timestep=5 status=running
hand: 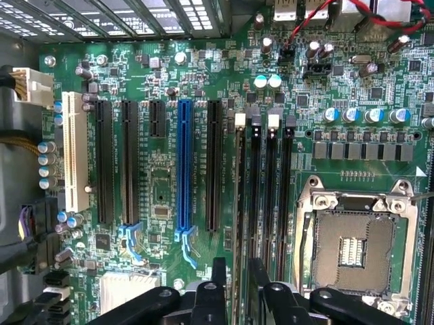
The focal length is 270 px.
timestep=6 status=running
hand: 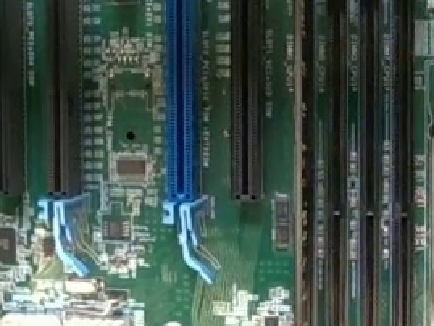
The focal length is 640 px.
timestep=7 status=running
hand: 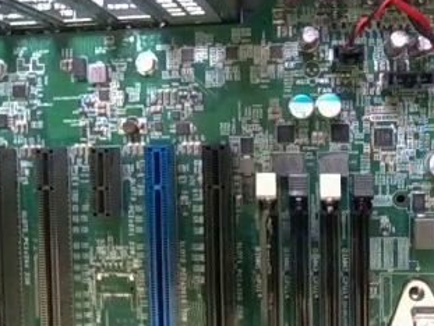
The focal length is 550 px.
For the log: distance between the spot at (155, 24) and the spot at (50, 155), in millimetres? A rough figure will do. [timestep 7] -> 60 mm
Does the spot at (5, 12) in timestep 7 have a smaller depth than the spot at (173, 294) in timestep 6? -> yes
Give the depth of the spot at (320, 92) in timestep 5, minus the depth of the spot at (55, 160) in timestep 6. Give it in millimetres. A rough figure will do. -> -34 mm
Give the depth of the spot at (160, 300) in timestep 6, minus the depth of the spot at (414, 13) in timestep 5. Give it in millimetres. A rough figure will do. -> 57 mm
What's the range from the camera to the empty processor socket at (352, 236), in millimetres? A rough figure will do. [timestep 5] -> 179 mm
